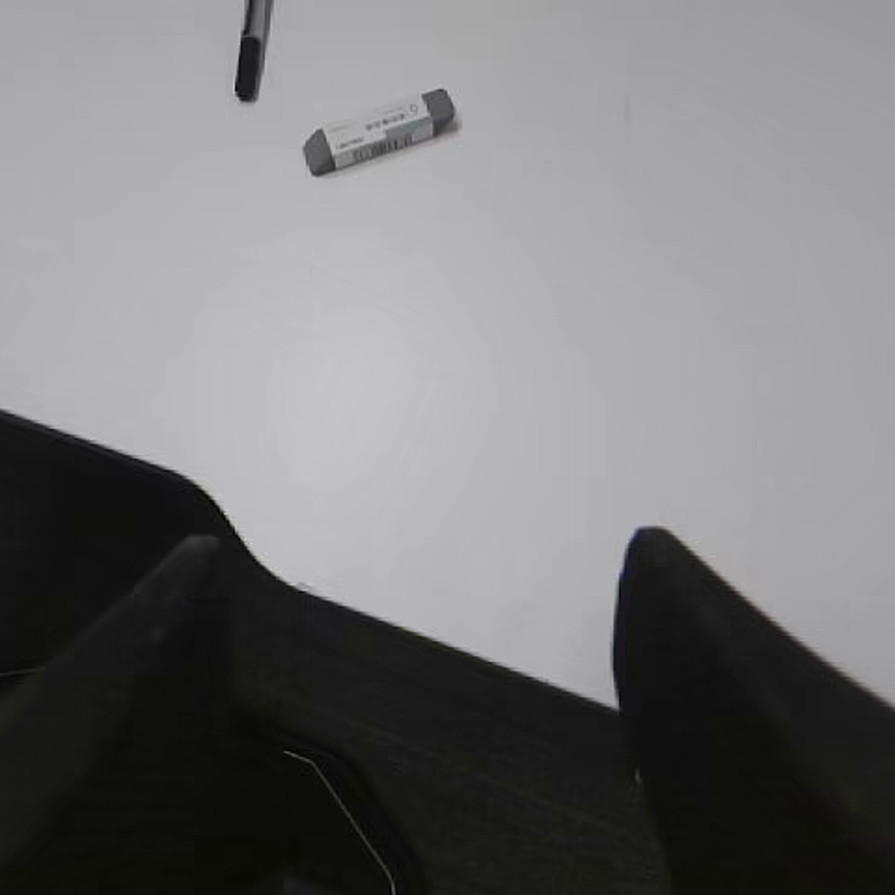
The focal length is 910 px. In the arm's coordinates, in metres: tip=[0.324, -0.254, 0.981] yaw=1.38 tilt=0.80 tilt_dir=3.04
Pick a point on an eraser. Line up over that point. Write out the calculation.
Eraser: pixel (398, 125)
Spot straight below the gripper: (492, 748)
Error right in the image ≈ -0.024 m
Error up in the image ≈ 0.226 m
Image right, in the arm's axes = (cos(yaw), sin(yaw)) = (cos(1.38), sin(1.38)) = (0.190, 0.982)
Image up, in the arm's axes = (-sin(yaw), cos(yaw)) = (-0.982, 0.190)
Move = error right × image right + error up × image up = -0.024 × (0.190, 0.982) + 0.226 × (-0.982, 0.190) = (-0.226, 0.019) m
Target = tip + move = (0.324, -0.254) + (-0.226, 0.019) = (0.098, -0.235) m
Length of the move = √((-0.226)² + 0.019²) = 0.227 m
Lined up to begin with (within 0.02 m)? 0.227 ≥ 0.02, so no
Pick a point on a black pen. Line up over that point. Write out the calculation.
Black pen: pixel (252, 51)
Spot straight below the gripper: (492, 748)
Error right in the image ≈ -0.086 m
Error up in the image ≈ 0.268 m
Image right, in the arm's axes = (cos(yaw), sin(yaw)) = (cos(1.38), sin(1.38)) = (0.190, 0.982)
Image up, in the arm's axes = (-sin(yaw), cos(yaw)) = (-0.982, 0.190)
Move = error right × image right + error up × image up = -0.086 × (0.190, 0.982) + 0.268 × (-0.982, 0.190) = (-0.280, -0.034) m
Target = tip + move = (0.324, -0.254) + (-0.280, -0.034) = (0.044, -0.288) m
Length of the move = √((-0.280)² + (-0.034)²) = 0.282 m
Lined up to begin with (within 0.02 m)? 0.282 ≥ 0.02, so no
